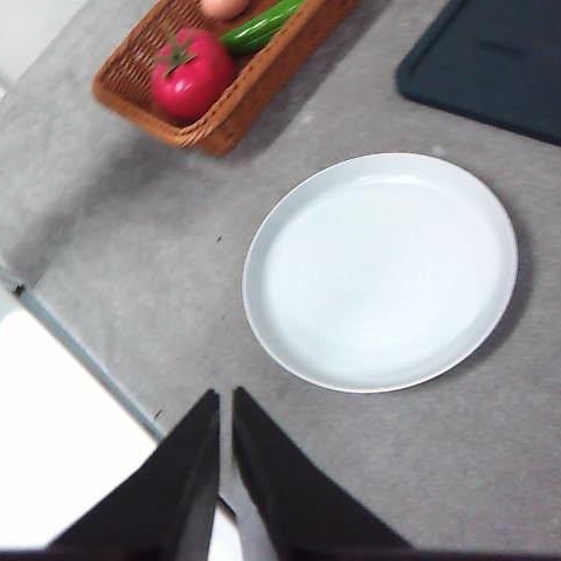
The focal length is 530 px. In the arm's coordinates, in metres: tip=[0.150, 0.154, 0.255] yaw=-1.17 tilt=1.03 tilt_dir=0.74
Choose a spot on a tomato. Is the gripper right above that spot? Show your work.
Tomato: at (194, 67)
Where the gripper would land: (420, 531)
Error right in the picture ≈ -0.111 m
Error up in the picture ≈ 0.378 m
Picture right, in the arm's axes = (cos(yaw), sin(yaw)) = (cos(-1.17), sin(-1.17)) = (0.390, -0.921)
Picture up, in the arm's axes = (-sin(yaw), cos(yaw)) = (0.921, 0.390)
Move = error right * picture right + error up * picture up = -0.111 * (0.390, -0.921) + 0.378 * (0.921, 0.390) = (0.305, 0.250) m
Goal = tip + move = (0.150, 0.154) + (0.305, 0.250) = (0.455, 0.404) m
Length of the move = sqrt(0.305^2 + 0.250^2) = 0.394 m
Lined up (within 0.02 m)? 0.394 >= 0.02, so no
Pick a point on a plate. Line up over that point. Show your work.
Plate: at (379, 277)
Where the gripper would land: (420, 531)
Error right in the picture ≈ 0.005 m (as if seen from straight overhead; perspective puts the point's pixel left of the landing spot)
Error up in the picture ≈ 0.162 m
Picture right, in the arm's axes = (cos(yaw), sin(yaw)) = (cos(-1.17), sin(-1.17)) = (0.390, -0.921)
Picture up, in the arm's axes = (-sin(yaw), cos(yaw)) = (0.921, 0.390)
Move = error right * picture right + error up * picture up = 0.005 * (0.390, -0.921) + 0.162 * (0.921, 0.390) = (0.151, 0.059) m
Goal = tip + move = (0.150, 0.154) + (0.151, 0.059) = (0.301, 0.213) m
Length of the move = sqrt(0.151^2 + 0.059^2) = 0.162 m
Lined up to begin with (within 0.02 m)? 0.162 >= 0.02, so no
